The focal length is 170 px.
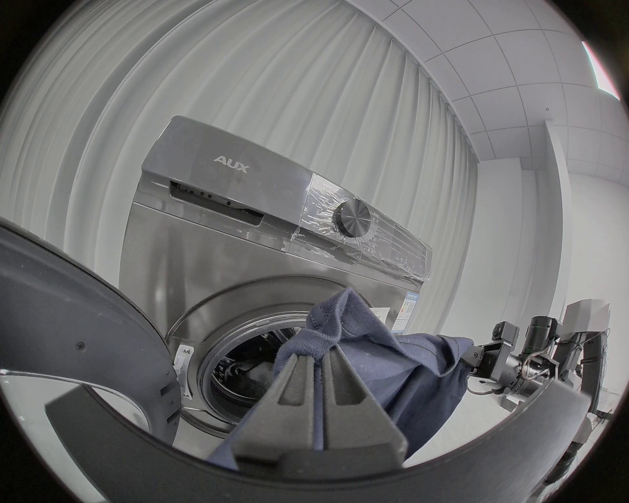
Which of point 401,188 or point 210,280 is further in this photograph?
point 401,188

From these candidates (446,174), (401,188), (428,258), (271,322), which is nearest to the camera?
(271,322)

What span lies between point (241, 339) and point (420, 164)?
1.521 metres

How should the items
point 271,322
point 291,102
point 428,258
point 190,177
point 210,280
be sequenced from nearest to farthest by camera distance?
point 190,177
point 210,280
point 271,322
point 428,258
point 291,102

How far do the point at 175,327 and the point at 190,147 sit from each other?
0.235 metres

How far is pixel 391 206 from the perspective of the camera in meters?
1.035

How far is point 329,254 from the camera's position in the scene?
0.252m

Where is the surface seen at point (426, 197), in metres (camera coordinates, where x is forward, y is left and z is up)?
(1.194, -0.917, 0.435)

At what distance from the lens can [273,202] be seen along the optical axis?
0.199 m

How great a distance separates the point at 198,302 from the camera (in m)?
0.194

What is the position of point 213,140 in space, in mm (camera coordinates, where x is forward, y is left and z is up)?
(159, 118, 130)

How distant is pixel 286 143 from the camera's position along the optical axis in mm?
692

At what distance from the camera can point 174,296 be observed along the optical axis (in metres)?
0.178

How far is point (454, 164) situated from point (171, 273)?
228.6cm

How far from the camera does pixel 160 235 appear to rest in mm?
160

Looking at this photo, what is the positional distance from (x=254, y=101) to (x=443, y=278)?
218.7 cm

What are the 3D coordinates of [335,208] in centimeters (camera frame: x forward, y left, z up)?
(24.3, -3.1, 6.3)

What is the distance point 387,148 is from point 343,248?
3.442 ft

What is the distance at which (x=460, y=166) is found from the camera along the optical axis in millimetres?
1441

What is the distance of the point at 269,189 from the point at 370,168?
91.6 cm

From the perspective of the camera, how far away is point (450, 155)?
1.315m

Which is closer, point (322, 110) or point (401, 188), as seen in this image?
point (322, 110)
